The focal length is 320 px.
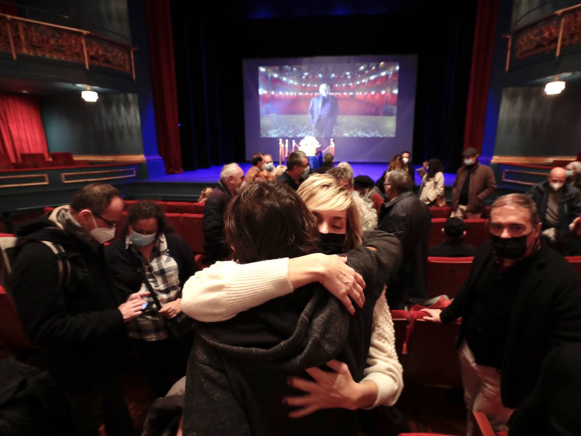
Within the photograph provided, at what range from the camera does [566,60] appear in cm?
564

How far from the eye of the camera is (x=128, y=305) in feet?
5.16

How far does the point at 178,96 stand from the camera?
10893 millimetres

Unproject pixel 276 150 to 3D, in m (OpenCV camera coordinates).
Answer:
(-0.51, -2.59, 12.27)

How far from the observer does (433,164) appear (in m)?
4.49

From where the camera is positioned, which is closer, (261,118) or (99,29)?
(99,29)

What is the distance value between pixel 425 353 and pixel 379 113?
10524 mm

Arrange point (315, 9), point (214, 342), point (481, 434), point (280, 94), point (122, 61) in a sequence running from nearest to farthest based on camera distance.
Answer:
point (214, 342)
point (481, 434)
point (122, 61)
point (315, 9)
point (280, 94)

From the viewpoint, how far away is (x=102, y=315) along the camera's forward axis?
1.48 metres

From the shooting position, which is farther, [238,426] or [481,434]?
[481,434]

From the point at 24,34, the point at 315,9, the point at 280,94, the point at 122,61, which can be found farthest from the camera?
the point at 280,94

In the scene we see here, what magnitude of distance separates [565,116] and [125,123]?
11.4m

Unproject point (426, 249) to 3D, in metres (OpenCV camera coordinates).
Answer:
(1.07, 0.25, 2.50)

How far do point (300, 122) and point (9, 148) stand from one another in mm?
9199

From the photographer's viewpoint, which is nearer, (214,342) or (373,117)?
(214,342)

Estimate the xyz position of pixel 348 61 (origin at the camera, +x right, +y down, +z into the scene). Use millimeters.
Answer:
(2009, -5392, 10991)

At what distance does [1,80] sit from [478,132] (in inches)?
461

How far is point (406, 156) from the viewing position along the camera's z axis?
564 centimetres

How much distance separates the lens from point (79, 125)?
10184 mm

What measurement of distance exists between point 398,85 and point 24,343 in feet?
37.9

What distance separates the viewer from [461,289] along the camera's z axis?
1632mm

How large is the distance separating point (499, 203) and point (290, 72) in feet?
36.9

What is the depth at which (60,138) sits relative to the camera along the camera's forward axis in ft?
34.9
